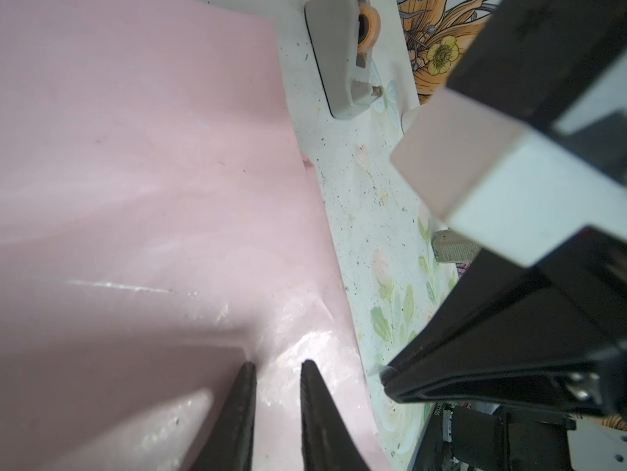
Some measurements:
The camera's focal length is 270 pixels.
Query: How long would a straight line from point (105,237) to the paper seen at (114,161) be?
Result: Straight line: 0.017 metres.
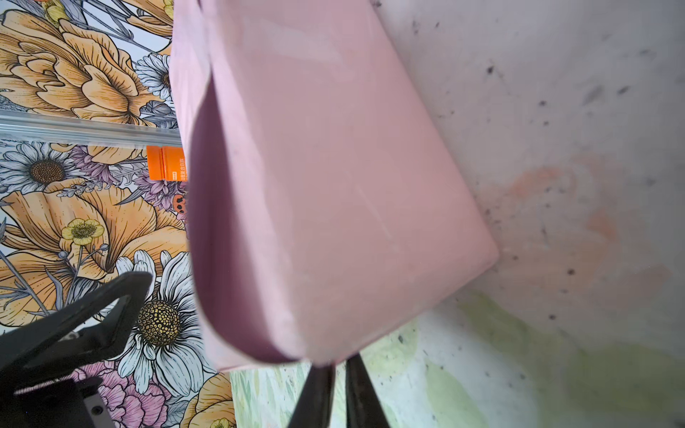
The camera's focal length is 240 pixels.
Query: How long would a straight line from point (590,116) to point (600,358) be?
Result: Straight line: 0.062 metres.
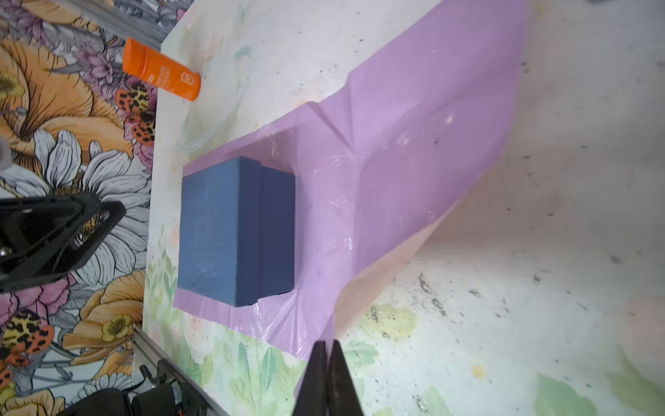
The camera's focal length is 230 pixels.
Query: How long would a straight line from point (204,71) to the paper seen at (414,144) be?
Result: Straight line: 0.450 metres.
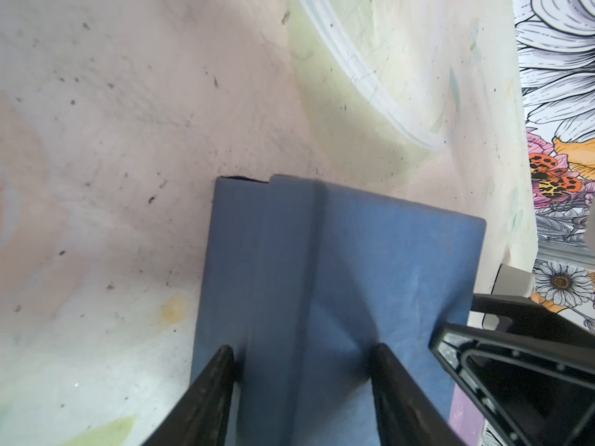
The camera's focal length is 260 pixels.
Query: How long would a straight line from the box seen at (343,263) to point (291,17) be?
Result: Straight line: 0.126 metres.
